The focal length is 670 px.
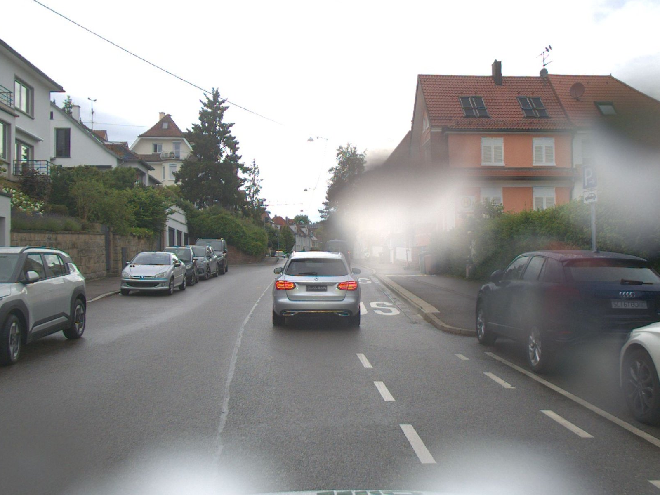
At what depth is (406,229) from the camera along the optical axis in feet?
187

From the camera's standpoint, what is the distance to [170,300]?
2017 centimetres

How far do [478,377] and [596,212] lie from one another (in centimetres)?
791

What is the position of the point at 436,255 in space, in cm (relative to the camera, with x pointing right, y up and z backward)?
(517, -39, -3230)

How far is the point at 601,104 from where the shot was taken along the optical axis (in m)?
45.2

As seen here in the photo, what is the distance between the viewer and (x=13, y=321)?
923cm

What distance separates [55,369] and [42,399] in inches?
73.2

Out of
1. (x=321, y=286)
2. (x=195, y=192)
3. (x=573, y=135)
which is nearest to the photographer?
(x=321, y=286)

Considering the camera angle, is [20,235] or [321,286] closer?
[321,286]

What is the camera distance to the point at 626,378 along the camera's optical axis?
635 cm

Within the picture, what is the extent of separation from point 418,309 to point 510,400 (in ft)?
31.1

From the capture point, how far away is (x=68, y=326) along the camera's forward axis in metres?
11.4

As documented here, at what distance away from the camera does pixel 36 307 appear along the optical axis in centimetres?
1000

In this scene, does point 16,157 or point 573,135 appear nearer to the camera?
point 16,157

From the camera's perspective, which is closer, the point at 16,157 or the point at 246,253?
the point at 16,157

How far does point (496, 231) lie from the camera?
22528 millimetres

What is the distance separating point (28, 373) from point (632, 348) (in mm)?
7077

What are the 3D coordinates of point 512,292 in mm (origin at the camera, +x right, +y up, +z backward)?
(2631, -615, -9573)

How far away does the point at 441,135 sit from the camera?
4289 centimetres

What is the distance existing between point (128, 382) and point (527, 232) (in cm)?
1450

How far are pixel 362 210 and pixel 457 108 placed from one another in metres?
32.2

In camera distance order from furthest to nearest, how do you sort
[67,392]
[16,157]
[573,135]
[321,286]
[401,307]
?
1. [573,135]
2. [16,157]
3. [401,307]
4. [321,286]
5. [67,392]

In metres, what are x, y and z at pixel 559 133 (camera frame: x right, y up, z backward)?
(14.80, 6.98, -42.78)
